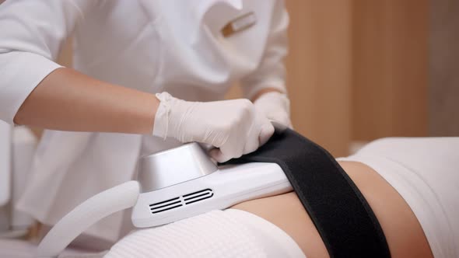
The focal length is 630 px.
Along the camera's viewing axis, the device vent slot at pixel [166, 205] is 0.898 m out.
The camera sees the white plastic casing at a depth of 0.899 m.
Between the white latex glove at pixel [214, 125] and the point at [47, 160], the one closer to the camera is the white latex glove at pixel [214, 125].
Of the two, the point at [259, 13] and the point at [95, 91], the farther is the point at [259, 13].
